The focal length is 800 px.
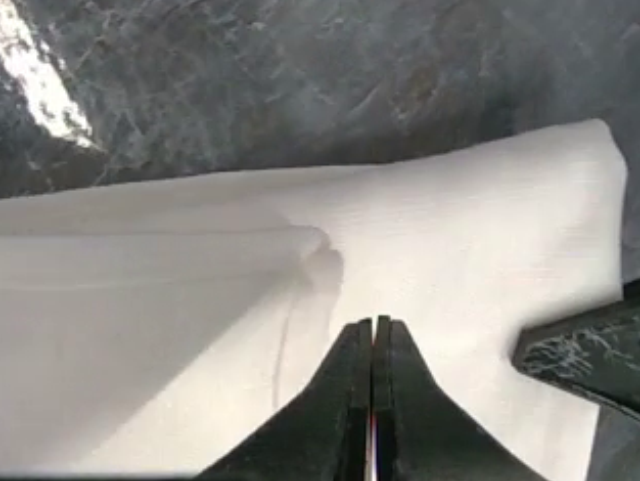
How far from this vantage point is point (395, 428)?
0.095 metres

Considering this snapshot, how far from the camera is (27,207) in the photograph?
0.162m

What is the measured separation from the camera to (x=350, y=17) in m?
0.193

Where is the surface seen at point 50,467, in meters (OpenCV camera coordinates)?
(-0.056, 0.048, 0.173)

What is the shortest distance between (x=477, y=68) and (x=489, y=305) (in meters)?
0.066

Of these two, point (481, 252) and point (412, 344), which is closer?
point (412, 344)

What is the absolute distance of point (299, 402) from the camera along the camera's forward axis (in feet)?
0.345

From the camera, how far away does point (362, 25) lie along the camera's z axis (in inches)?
7.70

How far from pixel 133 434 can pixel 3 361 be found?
33mm

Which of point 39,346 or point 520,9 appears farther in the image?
point 520,9

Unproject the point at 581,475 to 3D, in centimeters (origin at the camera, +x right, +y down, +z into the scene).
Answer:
(8.5, 7.7, 25.6)

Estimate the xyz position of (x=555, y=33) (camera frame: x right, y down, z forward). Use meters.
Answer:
(0.070, -0.062, 0.234)

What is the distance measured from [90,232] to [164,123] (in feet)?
0.094

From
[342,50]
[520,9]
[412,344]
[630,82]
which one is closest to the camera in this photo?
[412,344]

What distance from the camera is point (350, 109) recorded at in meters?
0.201

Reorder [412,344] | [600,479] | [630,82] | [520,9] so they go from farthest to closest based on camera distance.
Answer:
[600,479]
[630,82]
[520,9]
[412,344]

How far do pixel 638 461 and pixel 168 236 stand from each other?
26.1 centimetres

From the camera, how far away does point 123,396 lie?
17.6 centimetres

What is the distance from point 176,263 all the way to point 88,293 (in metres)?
0.019

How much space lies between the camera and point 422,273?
19.9 centimetres

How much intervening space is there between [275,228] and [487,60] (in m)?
0.085

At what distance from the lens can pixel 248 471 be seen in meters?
0.082

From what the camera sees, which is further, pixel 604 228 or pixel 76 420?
pixel 604 228
